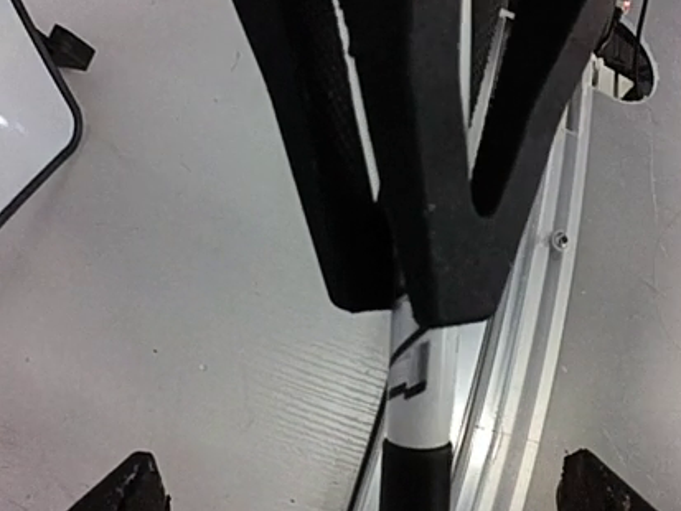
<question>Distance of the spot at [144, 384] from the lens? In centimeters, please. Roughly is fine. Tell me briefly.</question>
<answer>Estimated at 27 cm.</answer>
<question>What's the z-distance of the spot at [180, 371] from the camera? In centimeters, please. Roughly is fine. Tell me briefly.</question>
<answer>Around 28 cm.</answer>
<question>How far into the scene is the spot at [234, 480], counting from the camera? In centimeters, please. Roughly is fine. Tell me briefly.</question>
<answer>Estimated at 27 cm.</answer>
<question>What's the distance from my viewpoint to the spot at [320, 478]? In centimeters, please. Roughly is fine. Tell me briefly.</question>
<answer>I'd estimate 27 cm.</answer>
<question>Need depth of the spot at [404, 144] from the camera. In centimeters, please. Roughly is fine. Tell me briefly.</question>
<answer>It's roughly 6 cm from the lens.</answer>
